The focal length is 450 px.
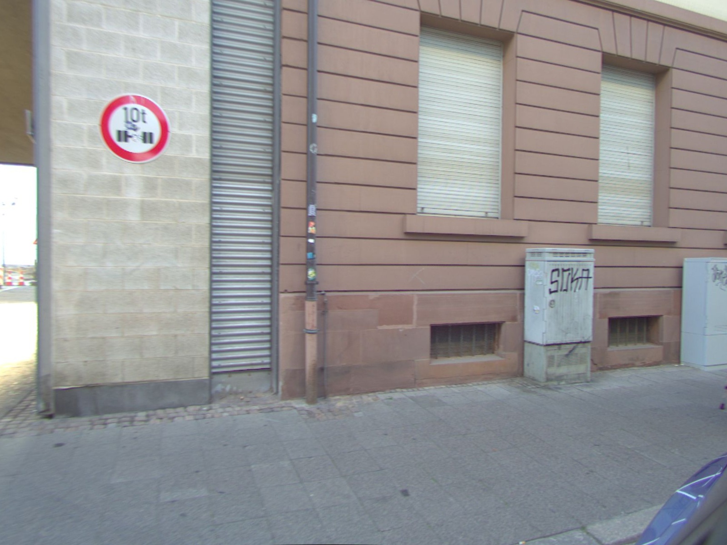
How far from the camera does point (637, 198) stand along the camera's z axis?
6.73 m

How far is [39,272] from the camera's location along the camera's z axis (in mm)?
3596

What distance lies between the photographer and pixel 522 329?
5.61m

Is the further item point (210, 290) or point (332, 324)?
point (332, 324)

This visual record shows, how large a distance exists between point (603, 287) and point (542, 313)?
1.34 metres

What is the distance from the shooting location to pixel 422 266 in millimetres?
5062

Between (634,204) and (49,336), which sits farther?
(634,204)

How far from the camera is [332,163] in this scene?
15.2 ft

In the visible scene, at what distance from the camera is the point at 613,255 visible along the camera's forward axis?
6.22 metres

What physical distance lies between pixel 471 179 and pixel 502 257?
99 centimetres

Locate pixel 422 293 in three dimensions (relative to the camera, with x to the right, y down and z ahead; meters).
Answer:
(0.64, 0.22, 5.03)

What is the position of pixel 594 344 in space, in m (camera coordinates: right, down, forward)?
(2.93, 0.89, 6.04)

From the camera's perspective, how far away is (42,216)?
3640 mm

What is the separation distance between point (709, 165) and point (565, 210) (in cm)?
276

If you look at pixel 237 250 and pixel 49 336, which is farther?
pixel 237 250

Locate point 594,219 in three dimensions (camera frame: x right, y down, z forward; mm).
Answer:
(2972, -664, 6084)

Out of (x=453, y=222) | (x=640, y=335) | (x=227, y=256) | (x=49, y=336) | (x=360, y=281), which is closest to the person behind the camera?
(x=49, y=336)

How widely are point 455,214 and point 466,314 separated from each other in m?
1.10

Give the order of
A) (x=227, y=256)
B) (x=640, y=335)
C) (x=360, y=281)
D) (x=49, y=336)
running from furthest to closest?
(x=640, y=335) > (x=360, y=281) > (x=227, y=256) > (x=49, y=336)

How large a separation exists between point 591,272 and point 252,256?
3.95 m

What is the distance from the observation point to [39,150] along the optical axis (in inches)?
142

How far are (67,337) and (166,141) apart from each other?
1.86m

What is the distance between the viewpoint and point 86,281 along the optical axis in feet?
12.4
